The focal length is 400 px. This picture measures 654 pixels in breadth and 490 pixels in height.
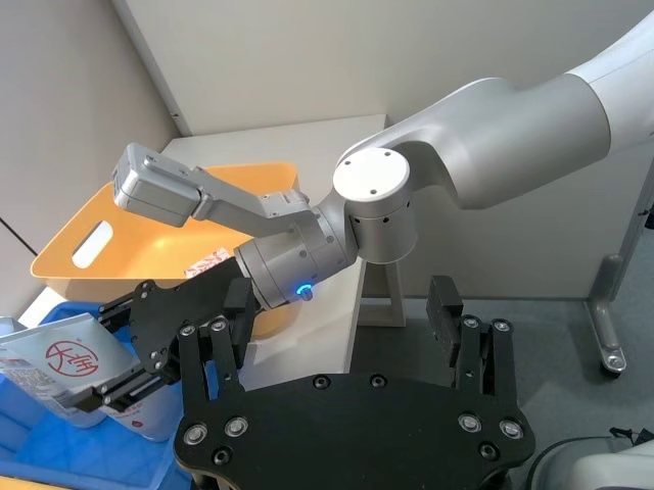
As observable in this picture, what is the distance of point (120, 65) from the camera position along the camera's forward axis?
759 millimetres

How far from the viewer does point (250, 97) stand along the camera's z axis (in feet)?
2.699

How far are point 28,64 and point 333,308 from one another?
0.560m

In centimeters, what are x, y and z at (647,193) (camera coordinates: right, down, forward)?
(65.9, -10.7, 81.6)

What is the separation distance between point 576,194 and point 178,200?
0.879m

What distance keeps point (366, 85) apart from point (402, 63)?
7.6cm

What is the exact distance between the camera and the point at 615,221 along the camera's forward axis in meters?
0.872

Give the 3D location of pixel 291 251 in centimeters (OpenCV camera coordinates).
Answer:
(-2.5, 0.4, 28.6)

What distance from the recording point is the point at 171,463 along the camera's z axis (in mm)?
305

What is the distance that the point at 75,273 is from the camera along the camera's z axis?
20.13 inches

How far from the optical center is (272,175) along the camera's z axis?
1.652 feet

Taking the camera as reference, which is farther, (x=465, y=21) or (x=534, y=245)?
(x=534, y=245)

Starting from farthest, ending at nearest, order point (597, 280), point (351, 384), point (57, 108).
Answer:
point (597, 280) > point (57, 108) > point (351, 384)

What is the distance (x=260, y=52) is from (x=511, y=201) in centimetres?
61.1

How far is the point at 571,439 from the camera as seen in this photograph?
905 mm

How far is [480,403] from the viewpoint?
4.67 inches

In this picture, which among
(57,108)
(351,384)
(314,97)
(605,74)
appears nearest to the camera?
(351,384)

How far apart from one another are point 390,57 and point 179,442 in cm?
74.2

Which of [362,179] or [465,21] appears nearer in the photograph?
[362,179]

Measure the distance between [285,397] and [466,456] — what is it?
0.172 feet

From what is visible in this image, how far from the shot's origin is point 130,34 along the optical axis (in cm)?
77.2

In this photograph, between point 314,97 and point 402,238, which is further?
point 314,97

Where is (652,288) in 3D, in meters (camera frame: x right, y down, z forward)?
(0.966, 0.127, 1.178)
